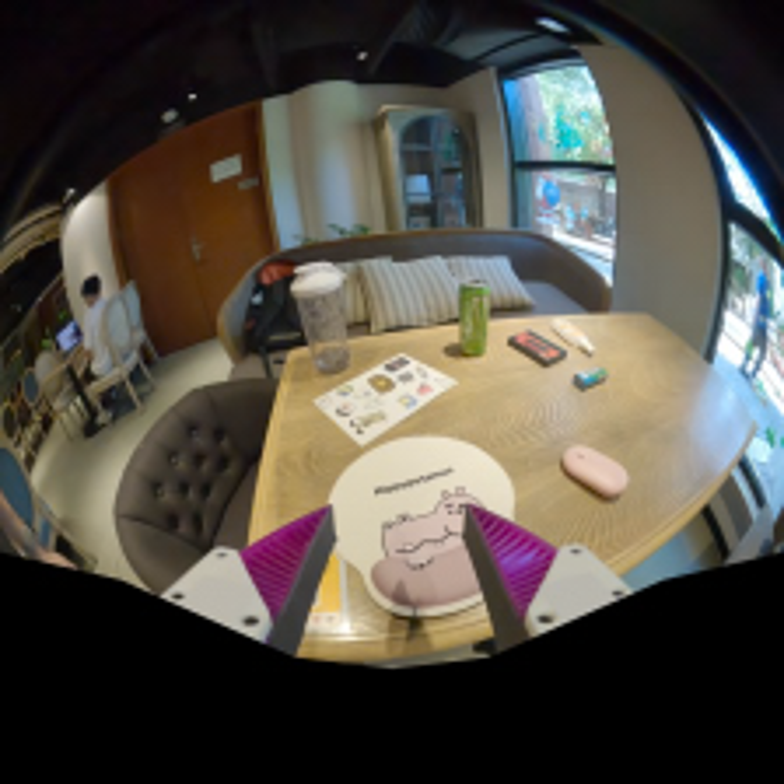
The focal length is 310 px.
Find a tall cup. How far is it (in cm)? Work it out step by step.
Pixel: (323, 313)
Edge pixels: (303, 319), (345, 317)
Size in pixels = √((345 - 303)² + (319 - 317)²) = 42 px
Actual size ≈ 7.7 cm
Depth = focal length × actual size / size in pixels = 310 × 7.7 / 42 = 56.8 cm
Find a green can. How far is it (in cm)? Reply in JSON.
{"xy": [474, 320], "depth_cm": 56.1}
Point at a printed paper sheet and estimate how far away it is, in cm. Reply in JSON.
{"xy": [379, 397], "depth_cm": 53.0}
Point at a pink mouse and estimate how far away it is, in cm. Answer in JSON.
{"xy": [596, 470], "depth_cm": 32.6}
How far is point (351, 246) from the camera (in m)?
1.506
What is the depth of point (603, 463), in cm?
33.2
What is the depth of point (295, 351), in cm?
70.7
